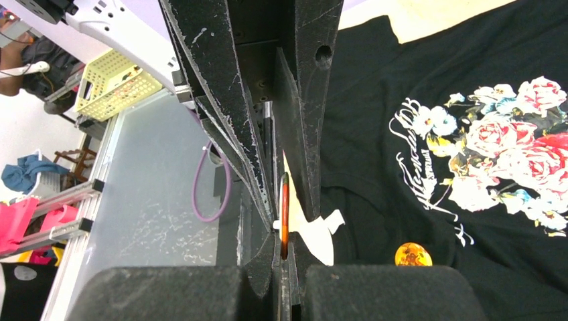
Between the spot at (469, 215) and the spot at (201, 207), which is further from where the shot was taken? spot at (201, 207)
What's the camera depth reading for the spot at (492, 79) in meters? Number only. 0.414
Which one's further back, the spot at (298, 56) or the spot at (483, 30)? spot at (483, 30)
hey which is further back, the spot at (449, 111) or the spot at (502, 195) spot at (449, 111)
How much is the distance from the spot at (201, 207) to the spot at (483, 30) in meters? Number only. 0.571
